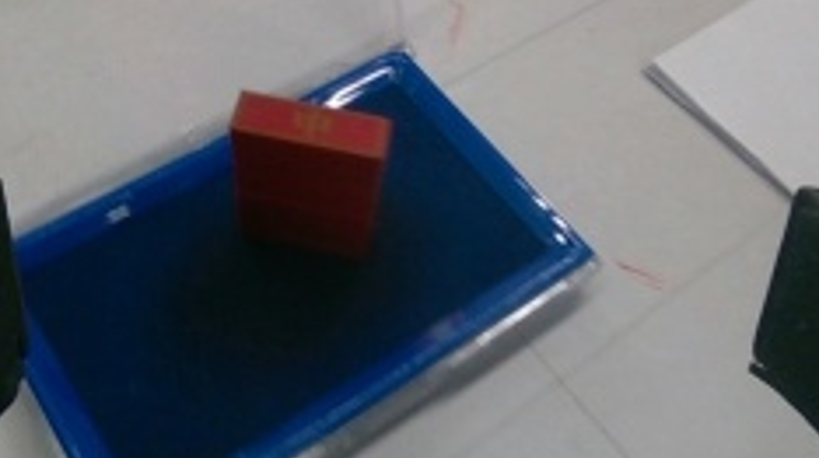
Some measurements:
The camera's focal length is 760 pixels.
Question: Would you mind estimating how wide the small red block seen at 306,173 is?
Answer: Probably around 3.3 centimeters.

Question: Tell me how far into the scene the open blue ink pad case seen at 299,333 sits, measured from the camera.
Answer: Approximately 17.9 centimeters.

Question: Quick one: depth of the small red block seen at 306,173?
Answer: 16.2 centimeters from the camera.

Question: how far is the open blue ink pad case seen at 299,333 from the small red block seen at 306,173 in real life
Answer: It comes to 3.9 centimeters.

